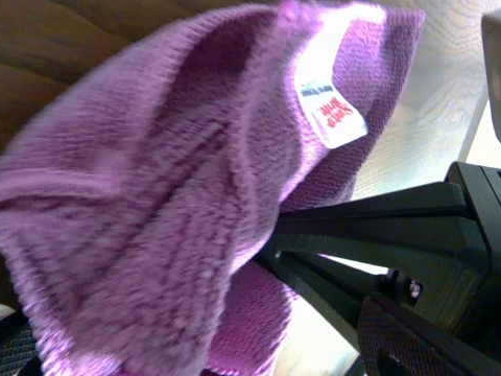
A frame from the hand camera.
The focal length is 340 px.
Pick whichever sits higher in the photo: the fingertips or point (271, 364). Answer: In the photo, the fingertips appear higher than point (271, 364).
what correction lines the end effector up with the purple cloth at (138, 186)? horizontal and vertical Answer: Move 1.8 cm left and 3.6 cm up to align with the purple cloth.
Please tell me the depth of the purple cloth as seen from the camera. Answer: Maybe 8.3 cm.
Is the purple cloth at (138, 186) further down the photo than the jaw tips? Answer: No.
